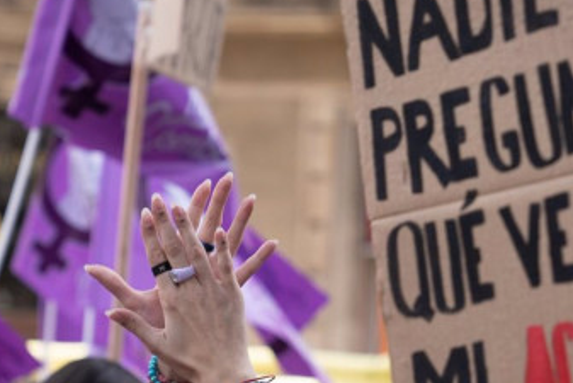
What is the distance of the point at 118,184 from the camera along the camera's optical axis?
5161 millimetres

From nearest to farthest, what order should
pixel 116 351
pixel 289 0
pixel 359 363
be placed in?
pixel 116 351
pixel 359 363
pixel 289 0

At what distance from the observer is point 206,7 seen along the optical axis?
4.45 meters

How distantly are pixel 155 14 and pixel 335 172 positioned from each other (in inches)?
322

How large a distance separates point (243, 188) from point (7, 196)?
7.34 feet

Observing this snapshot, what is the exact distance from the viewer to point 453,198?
6.98 ft

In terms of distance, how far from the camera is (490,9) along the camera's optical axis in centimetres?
215

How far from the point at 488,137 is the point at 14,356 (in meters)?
2.84

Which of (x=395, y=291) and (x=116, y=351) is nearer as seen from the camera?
(x=395, y=291)

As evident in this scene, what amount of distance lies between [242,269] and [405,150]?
28cm

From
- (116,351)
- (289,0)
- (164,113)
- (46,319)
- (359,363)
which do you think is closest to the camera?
(116,351)

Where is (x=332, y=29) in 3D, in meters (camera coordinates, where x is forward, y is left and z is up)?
(12.50, -0.34, 1.22)

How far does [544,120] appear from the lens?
6.74 ft

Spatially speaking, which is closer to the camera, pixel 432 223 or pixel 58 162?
pixel 432 223

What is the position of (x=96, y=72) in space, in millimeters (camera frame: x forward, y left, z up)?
(4801, 556, 348)

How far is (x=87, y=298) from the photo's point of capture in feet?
17.8

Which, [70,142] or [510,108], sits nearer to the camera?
[510,108]

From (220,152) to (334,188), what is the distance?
24.8 feet

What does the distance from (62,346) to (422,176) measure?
5.30 meters

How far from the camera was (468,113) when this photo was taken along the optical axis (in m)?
2.15

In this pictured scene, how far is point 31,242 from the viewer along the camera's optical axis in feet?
18.0

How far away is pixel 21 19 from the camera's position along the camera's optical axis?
41.9 feet

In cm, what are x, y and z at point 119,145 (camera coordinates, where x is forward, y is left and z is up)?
(489, 50, 14)
